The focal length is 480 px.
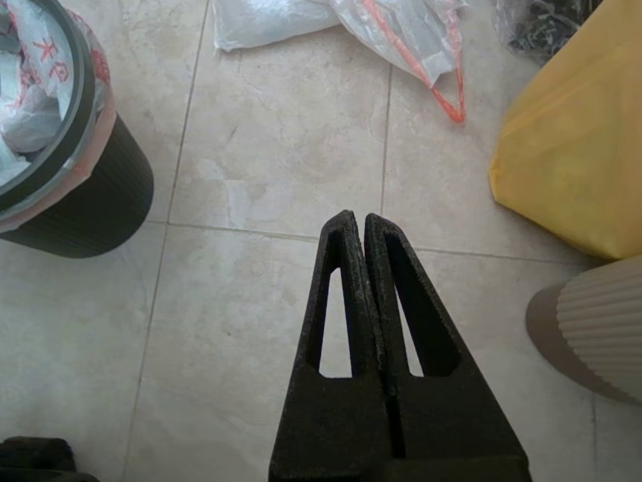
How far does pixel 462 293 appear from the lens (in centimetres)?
66.1

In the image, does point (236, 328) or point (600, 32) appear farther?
point (236, 328)

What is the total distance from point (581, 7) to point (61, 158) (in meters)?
0.692

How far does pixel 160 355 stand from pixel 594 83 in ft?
2.011

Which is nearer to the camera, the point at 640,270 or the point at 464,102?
the point at 640,270

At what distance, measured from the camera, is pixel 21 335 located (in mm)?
640

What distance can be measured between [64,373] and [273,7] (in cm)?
58.3

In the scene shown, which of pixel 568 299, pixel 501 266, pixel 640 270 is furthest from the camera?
pixel 501 266

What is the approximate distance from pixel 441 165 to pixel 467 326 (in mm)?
235

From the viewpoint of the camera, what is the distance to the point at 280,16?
27.43 inches

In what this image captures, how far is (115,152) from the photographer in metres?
0.547

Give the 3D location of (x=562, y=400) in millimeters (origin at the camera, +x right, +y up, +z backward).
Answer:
(314, -208, -614)

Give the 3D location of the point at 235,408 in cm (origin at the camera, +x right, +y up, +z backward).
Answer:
(-11.2, -21.9, -62.3)

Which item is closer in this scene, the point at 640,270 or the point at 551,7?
the point at 640,270

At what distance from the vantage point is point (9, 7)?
17.84 inches

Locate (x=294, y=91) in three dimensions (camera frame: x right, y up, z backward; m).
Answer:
(-0.039, 0.223, -0.719)

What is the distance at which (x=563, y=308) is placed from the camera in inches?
22.52

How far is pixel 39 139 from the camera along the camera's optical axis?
0.537 metres

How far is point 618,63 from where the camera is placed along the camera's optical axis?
46.9 cm

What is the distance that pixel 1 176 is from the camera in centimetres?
42.6

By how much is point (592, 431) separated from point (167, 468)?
0.546m

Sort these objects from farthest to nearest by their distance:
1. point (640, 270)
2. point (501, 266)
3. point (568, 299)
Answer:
point (501, 266)
point (568, 299)
point (640, 270)

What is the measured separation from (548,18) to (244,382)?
0.661m
